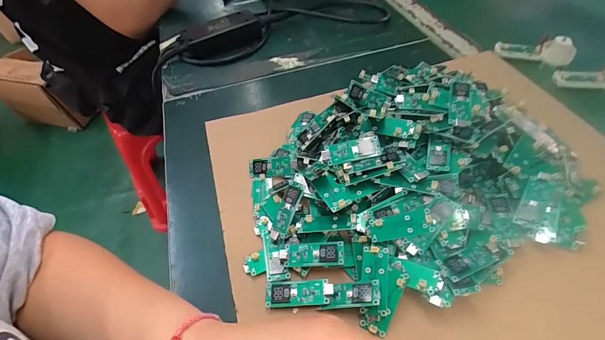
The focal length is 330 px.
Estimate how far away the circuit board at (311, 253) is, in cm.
26.4
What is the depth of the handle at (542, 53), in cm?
44.8
